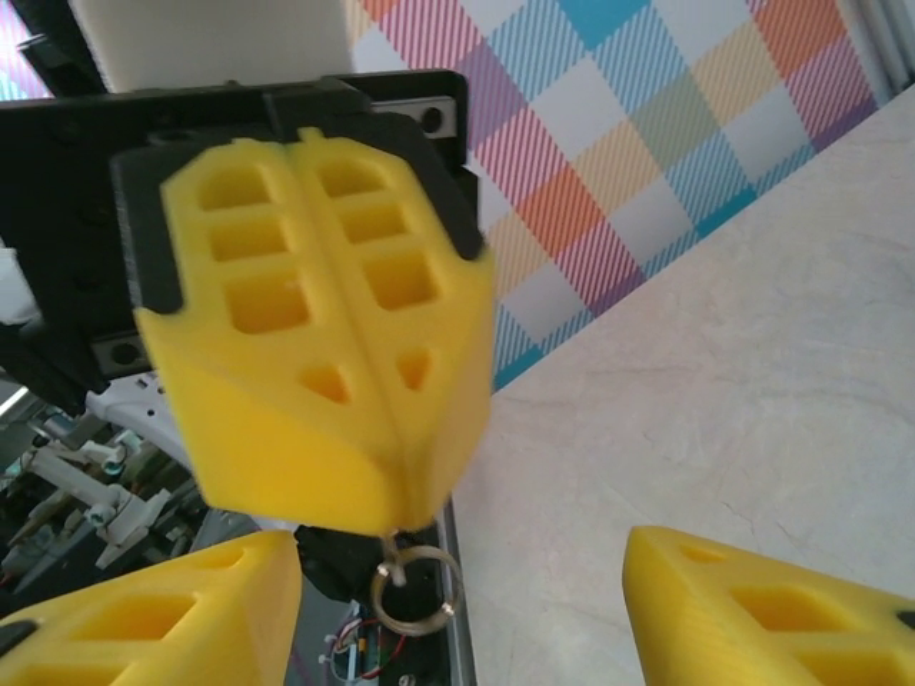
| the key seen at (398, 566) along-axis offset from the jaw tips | 29.2 cm |
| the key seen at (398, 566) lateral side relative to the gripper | left |
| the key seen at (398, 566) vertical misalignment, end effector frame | down: 32.4 cm |
